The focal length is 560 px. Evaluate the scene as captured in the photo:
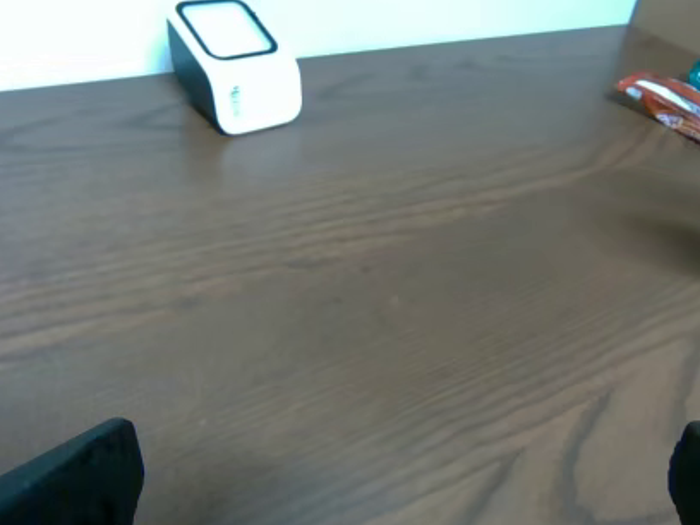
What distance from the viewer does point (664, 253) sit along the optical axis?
17.63 inches

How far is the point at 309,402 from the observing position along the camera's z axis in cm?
31.3

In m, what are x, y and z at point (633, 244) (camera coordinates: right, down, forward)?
(0.243, -0.015, 0.455)

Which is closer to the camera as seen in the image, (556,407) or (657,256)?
(556,407)

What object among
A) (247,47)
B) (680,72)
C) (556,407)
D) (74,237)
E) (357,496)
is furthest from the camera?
(680,72)

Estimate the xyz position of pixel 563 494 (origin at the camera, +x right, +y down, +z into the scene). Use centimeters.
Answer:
(11.1, 12.1, 28.0)

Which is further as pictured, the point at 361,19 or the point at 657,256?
the point at 361,19

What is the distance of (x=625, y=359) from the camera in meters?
0.355

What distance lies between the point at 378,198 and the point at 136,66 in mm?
315

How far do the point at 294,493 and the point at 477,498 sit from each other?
9.2cm

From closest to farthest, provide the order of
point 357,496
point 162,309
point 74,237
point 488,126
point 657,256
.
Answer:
point 357,496 < point 162,309 < point 74,237 < point 657,256 < point 488,126

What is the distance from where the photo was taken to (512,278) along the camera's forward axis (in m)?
0.406

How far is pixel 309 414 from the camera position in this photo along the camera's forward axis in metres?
0.308

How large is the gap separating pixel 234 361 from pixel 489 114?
42.9cm

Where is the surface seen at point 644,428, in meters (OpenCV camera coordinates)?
(0.174, 0.098, 0.315)

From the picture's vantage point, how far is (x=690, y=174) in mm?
559

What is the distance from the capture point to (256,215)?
0.438m

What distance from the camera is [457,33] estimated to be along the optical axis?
0.777 meters

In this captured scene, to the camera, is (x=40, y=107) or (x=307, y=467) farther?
(x=40, y=107)

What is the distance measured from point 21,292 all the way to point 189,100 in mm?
284

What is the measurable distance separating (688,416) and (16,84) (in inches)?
24.85

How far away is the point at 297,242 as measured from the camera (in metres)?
0.418

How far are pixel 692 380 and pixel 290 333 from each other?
0.262 meters
